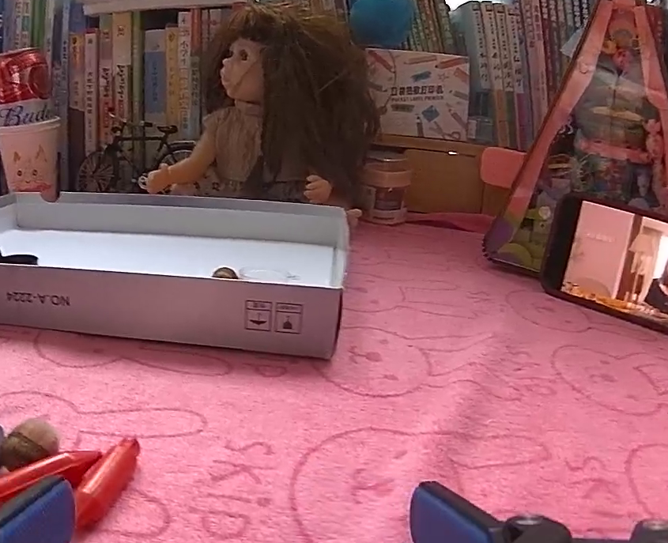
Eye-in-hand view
distance from camera to point [20, 275]? Tell me briefly.
Answer: Somewhere near 0.267m.
what depth is point [436, 279] at
Answer in a sentence.
Answer: I'd estimate 0.433m.
Please compare point [231, 230] and point [220, 371] and say which is nearer to the camera. Tell me briefly.
Answer: Going with point [220, 371].
Let me know the depth of point [17, 522]. Tell me briefly.
Answer: Around 0.090m.
Does point [588, 192] fall at a range of less than 1m from the camera?
Answer: yes
